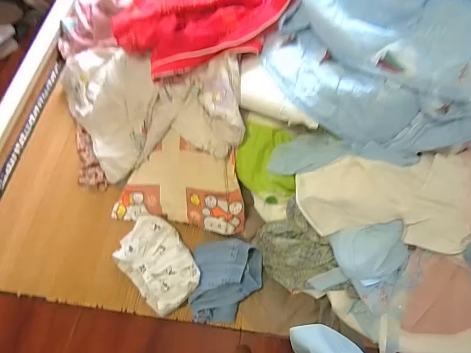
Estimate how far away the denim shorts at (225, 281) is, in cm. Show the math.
Opposite edges: (225, 239), (225, 325)
True span ≈ 23.1 cm
Span in the image = 325 - 239 = 86 px
Focal length ≈ 320 px
Depth = focal length * true span / span in the image = 320 * 23.1 / 86 = 86.0 cm
